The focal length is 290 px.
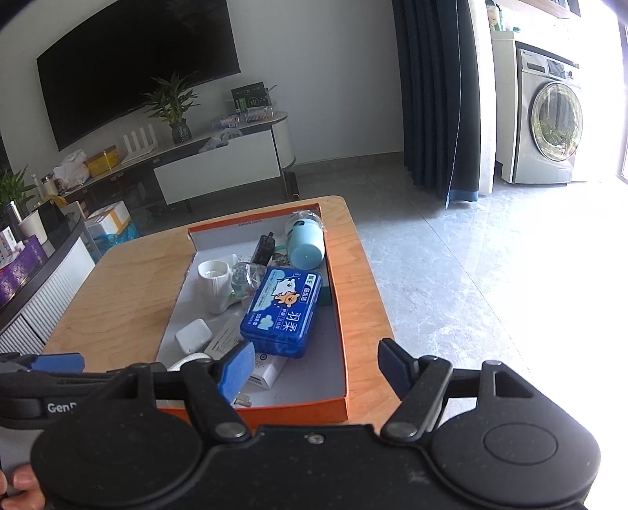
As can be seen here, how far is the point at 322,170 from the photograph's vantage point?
1.700m

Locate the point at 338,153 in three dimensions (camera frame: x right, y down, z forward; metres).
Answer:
(0.138, -0.729, 1.654)

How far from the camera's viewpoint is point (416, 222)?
113.9 centimetres

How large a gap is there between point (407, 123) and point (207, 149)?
1030 mm

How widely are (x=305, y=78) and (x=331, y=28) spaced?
0.342 meters

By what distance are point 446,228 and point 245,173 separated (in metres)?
0.894

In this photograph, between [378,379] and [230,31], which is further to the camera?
[230,31]

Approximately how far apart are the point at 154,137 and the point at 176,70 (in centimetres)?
42.7

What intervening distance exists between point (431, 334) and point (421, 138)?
38.23 inches

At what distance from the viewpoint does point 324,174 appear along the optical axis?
1.684 meters

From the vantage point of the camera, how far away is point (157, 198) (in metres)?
1.521

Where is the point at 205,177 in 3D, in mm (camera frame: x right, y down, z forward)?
(-502, -444, 1219)

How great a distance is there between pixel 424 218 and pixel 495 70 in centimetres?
92.0

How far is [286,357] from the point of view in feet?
0.915

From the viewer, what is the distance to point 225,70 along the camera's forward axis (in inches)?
47.59

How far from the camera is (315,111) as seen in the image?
4.812 ft

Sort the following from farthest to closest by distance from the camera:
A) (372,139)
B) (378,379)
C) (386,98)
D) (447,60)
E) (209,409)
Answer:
(372,139), (386,98), (447,60), (378,379), (209,409)

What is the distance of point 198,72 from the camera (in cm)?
117.6

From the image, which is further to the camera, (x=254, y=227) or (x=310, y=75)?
(x=310, y=75)

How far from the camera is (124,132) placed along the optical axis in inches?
52.43

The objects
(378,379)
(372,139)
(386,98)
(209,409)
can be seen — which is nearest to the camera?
(209,409)

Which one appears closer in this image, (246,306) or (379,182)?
(246,306)

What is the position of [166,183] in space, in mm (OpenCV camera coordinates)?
(-700, -433, 1198)
